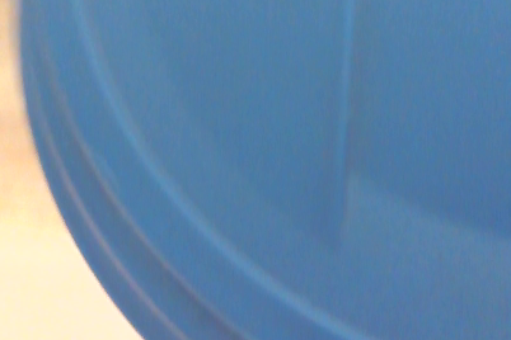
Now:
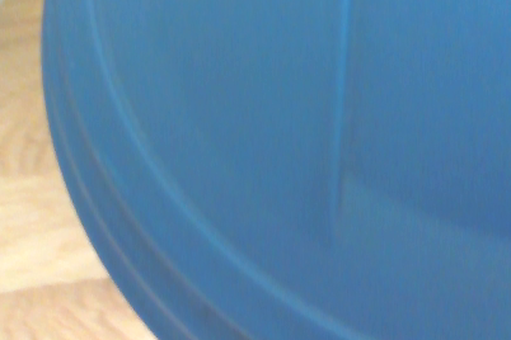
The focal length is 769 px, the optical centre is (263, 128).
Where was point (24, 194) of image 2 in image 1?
out of view
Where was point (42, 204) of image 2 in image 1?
out of view
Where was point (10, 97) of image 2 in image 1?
out of view
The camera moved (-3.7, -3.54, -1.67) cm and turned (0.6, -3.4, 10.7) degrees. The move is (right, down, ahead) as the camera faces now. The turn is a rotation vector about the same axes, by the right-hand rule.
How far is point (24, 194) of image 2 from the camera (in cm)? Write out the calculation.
Match in image 1: out of view, so can't triangulate
Depth by eye ≈ 31.6 cm
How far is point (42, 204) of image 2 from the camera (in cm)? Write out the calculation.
Match in image 1: out of view, so can't triangulate
Depth by eye ≈ 31.5 cm
